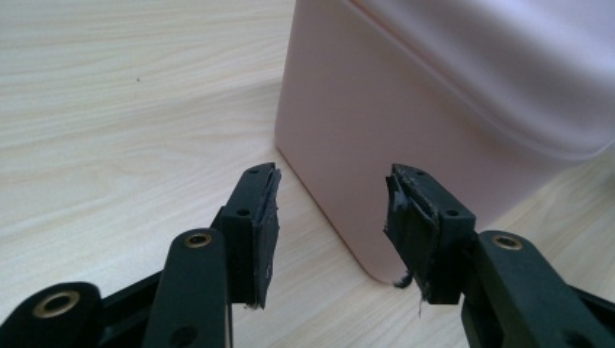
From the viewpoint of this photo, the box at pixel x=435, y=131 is 12 cm away.
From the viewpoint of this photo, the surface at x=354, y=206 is 18 cm away.
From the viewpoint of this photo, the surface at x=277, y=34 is 36 cm away.
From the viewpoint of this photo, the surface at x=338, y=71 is 16 cm away.
